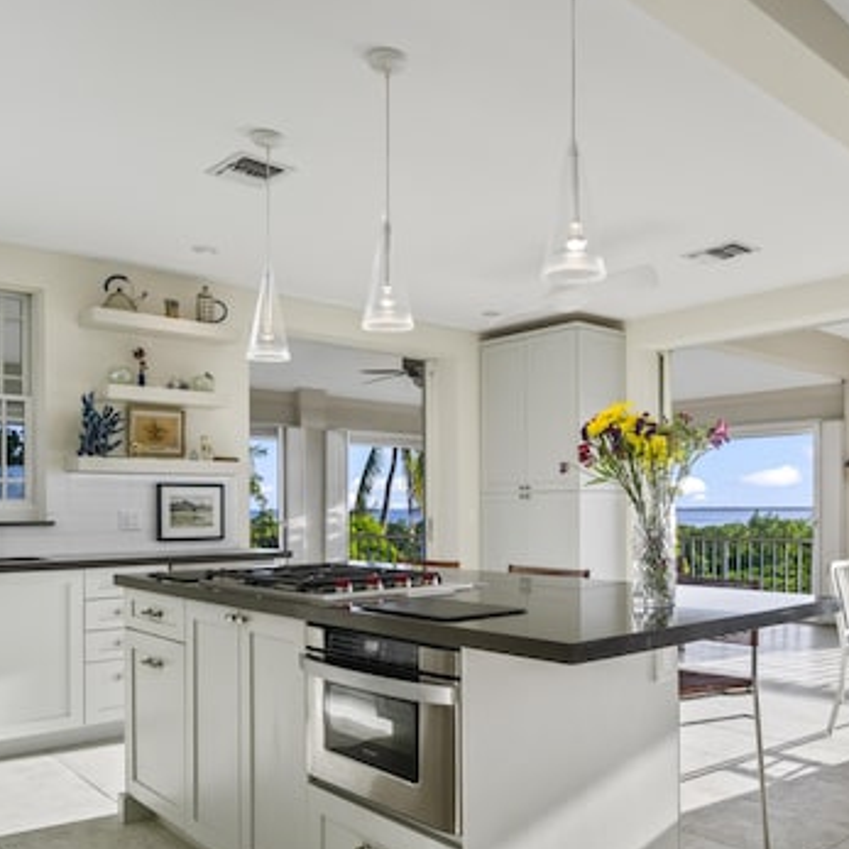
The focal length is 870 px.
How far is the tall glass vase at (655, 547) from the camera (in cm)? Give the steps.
Endpoints: (650, 490), (656, 621)
Real size ≈ 36.2 cm
Size in pixels = √((656 − 650)² + (621 − 490)²) = 131 px
Depth = focal length × real size ÷ size in pixels = 870 × 36.2 ÷ 131 = 240.4 cm
